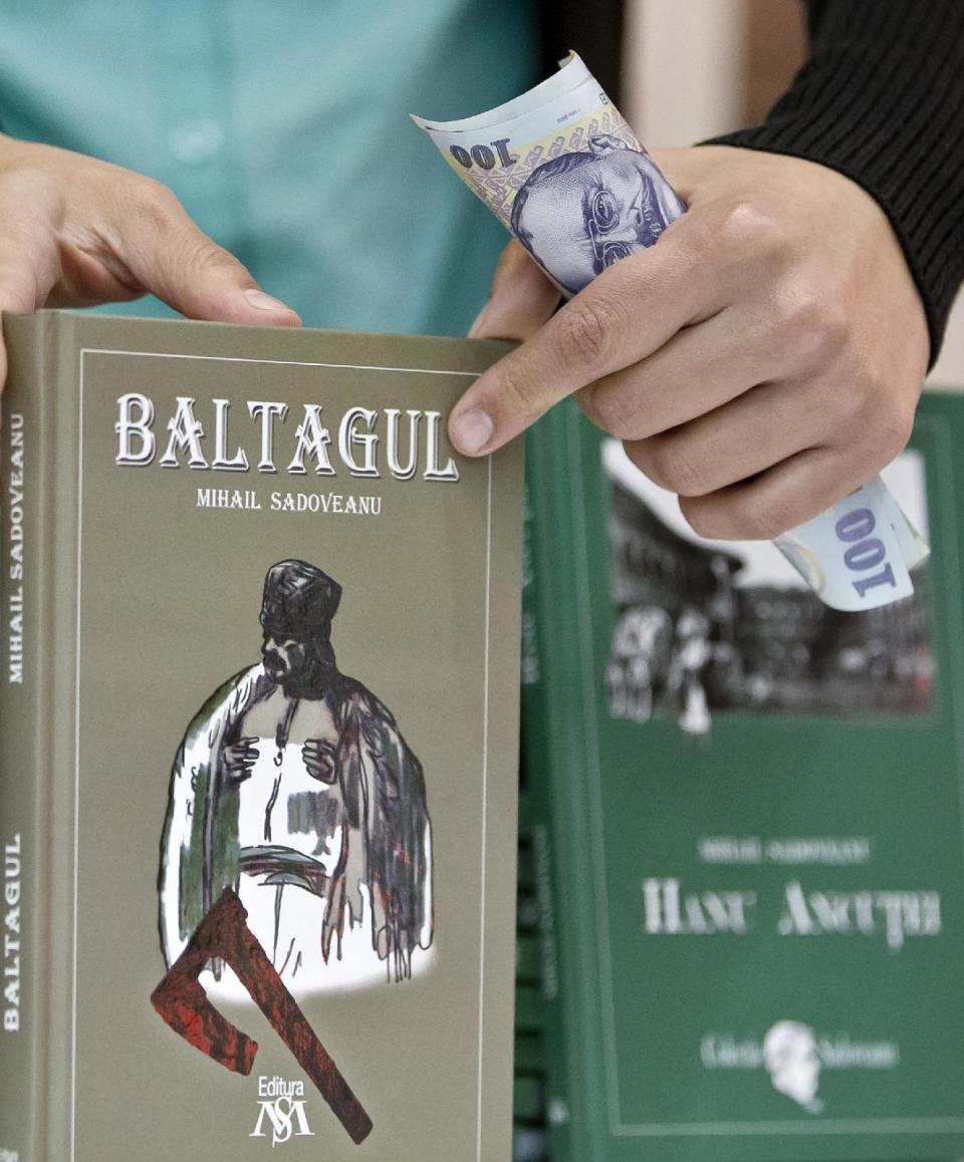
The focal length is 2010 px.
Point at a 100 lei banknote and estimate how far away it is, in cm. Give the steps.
Location: (618, 216)
Endpoints: (501, 104), (897, 597)
Apparent size = √((897 - 501)² + (597 - 104)²) = 632 px
Actual size ≈ 14.0 cm
Distance = focal length · actual size / apparent size = 2010 · 14.0 / 632 = 44.5 cm
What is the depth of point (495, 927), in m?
0.462
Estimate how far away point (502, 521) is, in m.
0.463
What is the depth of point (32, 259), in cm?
45.3
